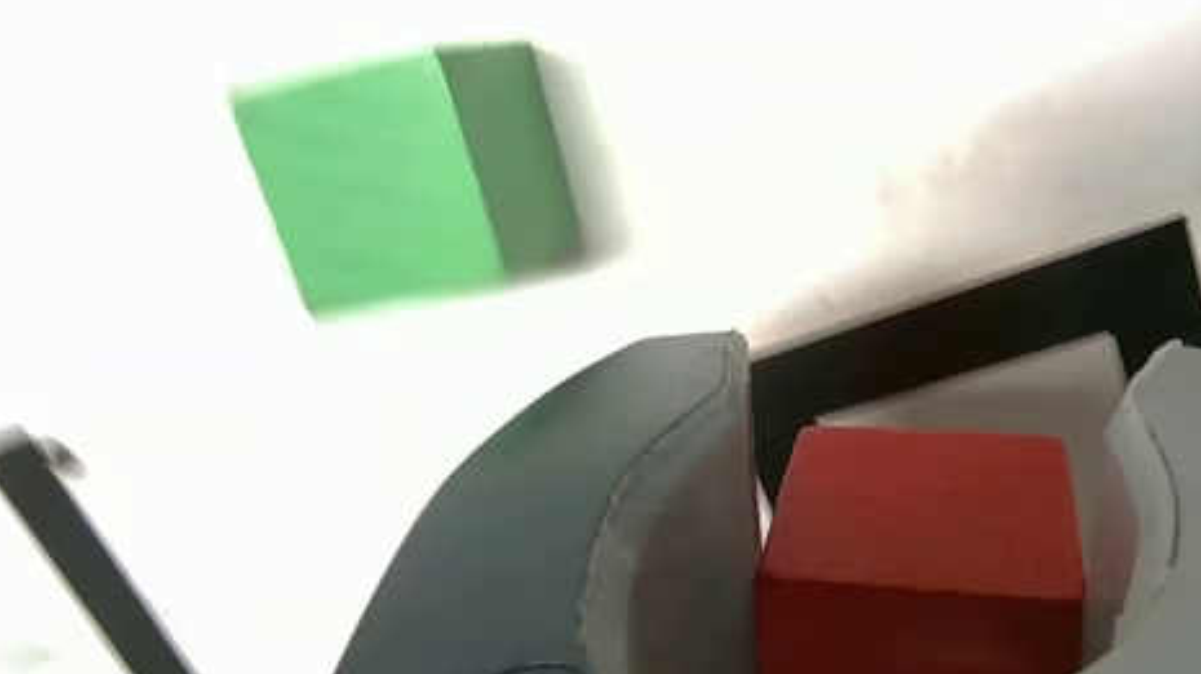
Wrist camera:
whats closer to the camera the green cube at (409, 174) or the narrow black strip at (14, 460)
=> the green cube
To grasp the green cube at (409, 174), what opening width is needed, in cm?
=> about 3.8 centimetres
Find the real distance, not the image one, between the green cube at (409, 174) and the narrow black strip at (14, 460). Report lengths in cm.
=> about 16.6 centimetres
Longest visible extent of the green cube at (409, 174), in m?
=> about 0.053 metres
